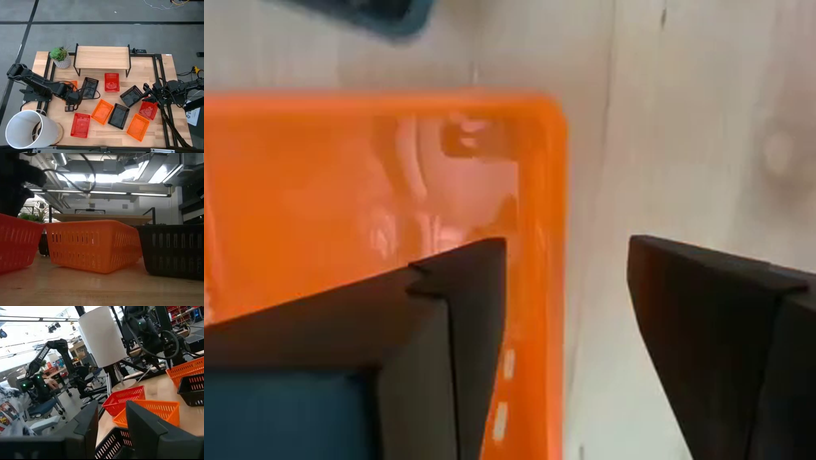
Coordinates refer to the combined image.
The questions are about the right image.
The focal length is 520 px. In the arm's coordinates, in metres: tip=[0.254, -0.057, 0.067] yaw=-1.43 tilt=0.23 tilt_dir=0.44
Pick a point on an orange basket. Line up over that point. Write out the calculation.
Orange basket: at (303, 201)
Spot straight below the gripper: (560, 212)
Offset right in the image ≈ -0.088 m
Offset up in the image ≈ 0.002 m
Image right, in the arm's axes = (cos(yaw), sin(yaw)) = (cos(-1.43), sin(-1.43)) = (0.140, -0.990)
Image up, in the arm's axes = (-sin(yaw), cos(yaw)) = (0.990, 0.140)
Move = offset right × image right + offset up × image up = -0.088 × (0.140, -0.990) + 0.002 × (0.990, 0.140) = (-0.010, 0.087) m
Goal = tip + move = (0.254, -0.057) + (-0.010, 0.087) = (0.244, 0.030) m
Distance to move = √((-0.010)² + 0.087²) = 0.088 m
Already lined up (within 0.02 m)? 0.088 ≥ 0.02, so no
